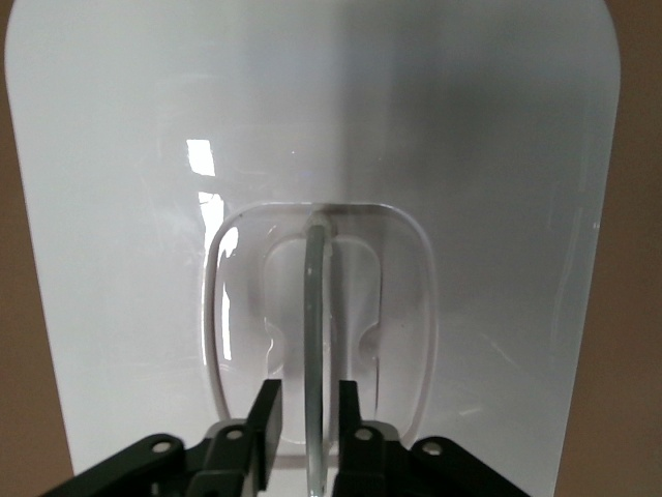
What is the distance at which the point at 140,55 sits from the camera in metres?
0.17

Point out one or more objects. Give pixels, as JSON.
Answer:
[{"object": "clear recessed handle", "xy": [316, 280]}]

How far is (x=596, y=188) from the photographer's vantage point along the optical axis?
0.628ft

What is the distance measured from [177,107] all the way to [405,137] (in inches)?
4.14

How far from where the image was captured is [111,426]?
220 millimetres

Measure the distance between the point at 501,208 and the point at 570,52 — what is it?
73 mm

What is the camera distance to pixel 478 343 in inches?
8.33

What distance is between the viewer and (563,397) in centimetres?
22.2

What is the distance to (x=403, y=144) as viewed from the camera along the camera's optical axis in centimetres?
18.6

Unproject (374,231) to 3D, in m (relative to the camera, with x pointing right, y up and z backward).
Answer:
(0.020, 0.011, -0.197)

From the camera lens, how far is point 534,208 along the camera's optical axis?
0.636ft

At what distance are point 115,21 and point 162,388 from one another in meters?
0.18

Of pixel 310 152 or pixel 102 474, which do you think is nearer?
pixel 102 474

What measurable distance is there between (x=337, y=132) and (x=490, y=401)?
166 mm

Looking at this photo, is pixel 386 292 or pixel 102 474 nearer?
pixel 102 474

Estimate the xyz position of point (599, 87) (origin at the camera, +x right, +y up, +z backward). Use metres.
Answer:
(0.120, 0.074, -0.179)

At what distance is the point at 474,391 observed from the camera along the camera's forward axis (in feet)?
0.72

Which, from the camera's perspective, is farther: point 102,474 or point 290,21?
point 290,21
